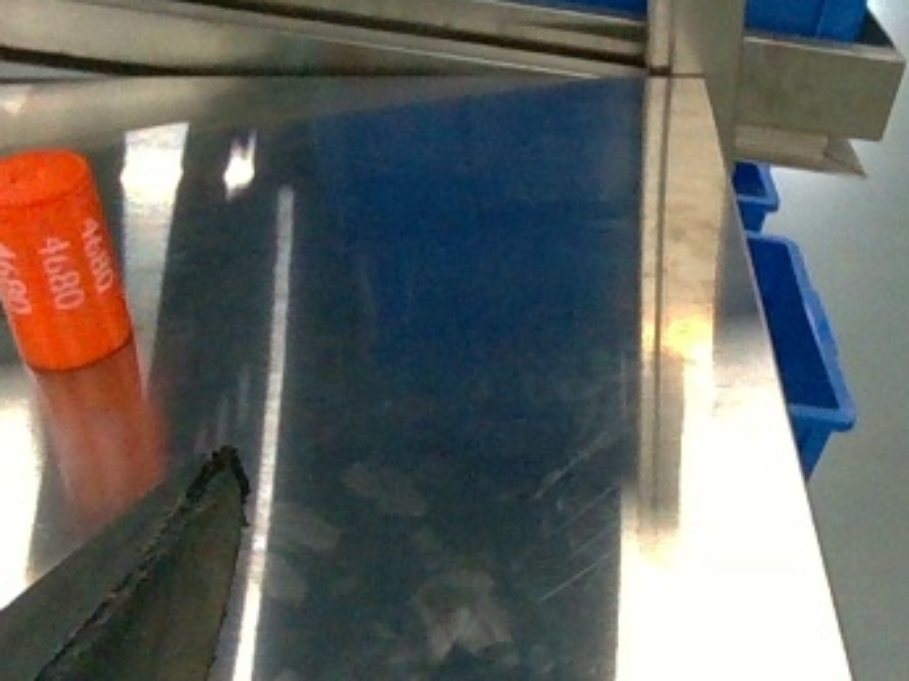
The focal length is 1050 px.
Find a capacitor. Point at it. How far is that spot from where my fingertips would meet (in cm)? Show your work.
Where the fingertips would meet: at (656, 481), depth ≈ 10.1 cm
Capacitor: at (51, 260), depth ≈ 42.1 cm
Ahead = object depth − fingertip depth = 42.1 − 10.1 = 32.0 cm
Right of the fingertips ≈ -21.5 cm
Down from the fingertips ≈ -1.7 cm
Distance = √(ahead² + right² + down²) = √(32.0² + (-21.5)² + (-1.7)²) = 38.6 cm
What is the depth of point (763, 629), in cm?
33.3
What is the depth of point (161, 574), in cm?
8.6
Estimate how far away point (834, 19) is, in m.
0.803
